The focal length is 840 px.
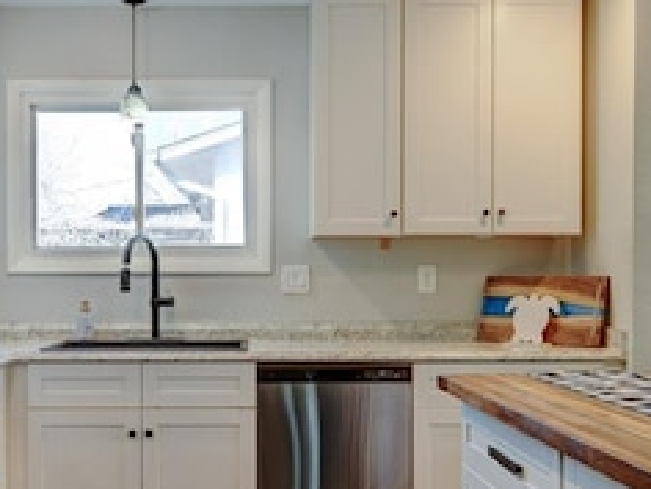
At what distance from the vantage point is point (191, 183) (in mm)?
3876

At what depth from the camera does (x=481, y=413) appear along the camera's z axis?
2.22m

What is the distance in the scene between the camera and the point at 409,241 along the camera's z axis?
3.92 meters

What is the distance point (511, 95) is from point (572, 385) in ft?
5.60

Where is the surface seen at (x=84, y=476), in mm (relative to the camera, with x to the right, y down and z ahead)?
(-947, 906, 3159)

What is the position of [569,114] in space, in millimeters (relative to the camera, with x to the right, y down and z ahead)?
(986, -523, 3646)

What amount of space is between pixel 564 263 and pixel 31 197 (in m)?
2.43

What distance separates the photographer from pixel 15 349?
3258 mm

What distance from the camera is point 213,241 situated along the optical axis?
387 centimetres

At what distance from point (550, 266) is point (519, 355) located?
0.78 meters

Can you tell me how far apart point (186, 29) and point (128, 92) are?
55cm

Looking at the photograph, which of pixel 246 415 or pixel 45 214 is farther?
pixel 45 214

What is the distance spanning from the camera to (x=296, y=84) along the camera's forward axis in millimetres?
3890

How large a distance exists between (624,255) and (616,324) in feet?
0.91

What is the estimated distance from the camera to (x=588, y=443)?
1493 mm

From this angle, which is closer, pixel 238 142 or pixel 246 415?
pixel 246 415

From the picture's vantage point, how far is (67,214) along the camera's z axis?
3803 millimetres

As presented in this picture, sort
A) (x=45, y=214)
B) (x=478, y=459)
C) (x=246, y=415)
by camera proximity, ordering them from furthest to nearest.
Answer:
(x=45, y=214) → (x=246, y=415) → (x=478, y=459)

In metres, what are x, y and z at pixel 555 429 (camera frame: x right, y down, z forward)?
(0.43, 0.35, 1.63)

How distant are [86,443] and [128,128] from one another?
1.47m

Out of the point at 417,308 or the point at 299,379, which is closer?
the point at 299,379

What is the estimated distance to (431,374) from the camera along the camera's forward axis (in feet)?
10.8

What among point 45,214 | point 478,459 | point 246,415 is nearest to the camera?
point 478,459
